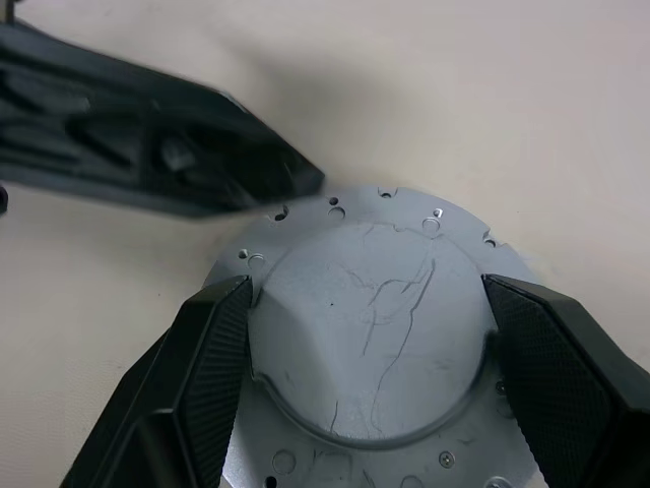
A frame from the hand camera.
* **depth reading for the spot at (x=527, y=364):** 7.7 cm.
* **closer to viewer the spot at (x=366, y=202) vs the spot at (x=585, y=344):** The spot at (x=585, y=344).
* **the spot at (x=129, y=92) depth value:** 6.9 cm.
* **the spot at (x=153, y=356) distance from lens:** 6.5 cm.
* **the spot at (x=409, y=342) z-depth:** 8.9 cm.
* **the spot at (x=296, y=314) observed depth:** 9.3 cm.
